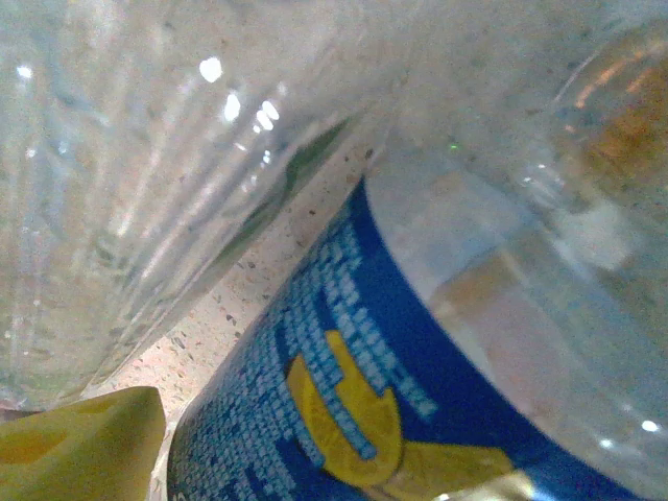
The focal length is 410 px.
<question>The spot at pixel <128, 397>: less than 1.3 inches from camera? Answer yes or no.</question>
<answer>no</answer>
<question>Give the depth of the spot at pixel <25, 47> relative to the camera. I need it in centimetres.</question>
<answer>10.2 centimetres or so.</answer>
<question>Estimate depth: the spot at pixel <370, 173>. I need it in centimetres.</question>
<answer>It's 9.1 centimetres away.</answer>
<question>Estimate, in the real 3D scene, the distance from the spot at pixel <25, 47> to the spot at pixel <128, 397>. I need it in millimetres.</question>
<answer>They're about 91 millimetres apart.</answer>
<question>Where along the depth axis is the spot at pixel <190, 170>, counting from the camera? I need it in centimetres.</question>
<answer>Close to 10.2 centimetres.</answer>
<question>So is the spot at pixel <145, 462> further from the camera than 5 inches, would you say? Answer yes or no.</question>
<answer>no</answer>
